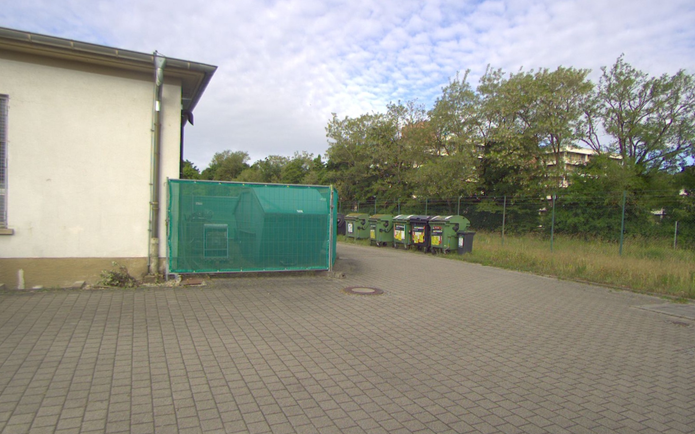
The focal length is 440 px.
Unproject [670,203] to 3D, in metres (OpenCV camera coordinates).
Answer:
(20.21, -0.75, 27.96)

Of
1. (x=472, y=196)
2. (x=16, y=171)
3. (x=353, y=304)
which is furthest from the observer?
(x=472, y=196)

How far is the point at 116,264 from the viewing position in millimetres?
7972

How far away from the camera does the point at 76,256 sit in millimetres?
7929

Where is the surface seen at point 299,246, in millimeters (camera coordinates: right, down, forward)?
(-1160, 700, 10477)

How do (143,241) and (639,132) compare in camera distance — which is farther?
(639,132)

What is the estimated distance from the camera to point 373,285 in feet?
27.5

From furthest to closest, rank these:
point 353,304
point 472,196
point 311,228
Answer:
point 472,196, point 311,228, point 353,304

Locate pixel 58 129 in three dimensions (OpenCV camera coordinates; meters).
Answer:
(-5.22, -1.51, 7.75)

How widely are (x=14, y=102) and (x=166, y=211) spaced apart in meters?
3.04

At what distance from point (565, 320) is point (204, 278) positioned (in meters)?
6.30

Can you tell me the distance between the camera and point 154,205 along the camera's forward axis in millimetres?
8377

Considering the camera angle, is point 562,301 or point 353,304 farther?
point 562,301

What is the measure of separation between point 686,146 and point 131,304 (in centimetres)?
3048

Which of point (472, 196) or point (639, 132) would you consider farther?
point (472, 196)

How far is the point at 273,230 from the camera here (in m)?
9.60

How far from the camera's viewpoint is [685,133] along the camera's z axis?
76.1ft

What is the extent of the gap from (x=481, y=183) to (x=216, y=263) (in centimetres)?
3105

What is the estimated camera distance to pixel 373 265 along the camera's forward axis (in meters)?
11.3

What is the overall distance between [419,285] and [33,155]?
7448 mm

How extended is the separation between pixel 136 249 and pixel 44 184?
1.88m

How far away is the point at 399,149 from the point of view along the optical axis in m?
53.9

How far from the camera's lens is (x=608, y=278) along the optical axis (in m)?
10.2
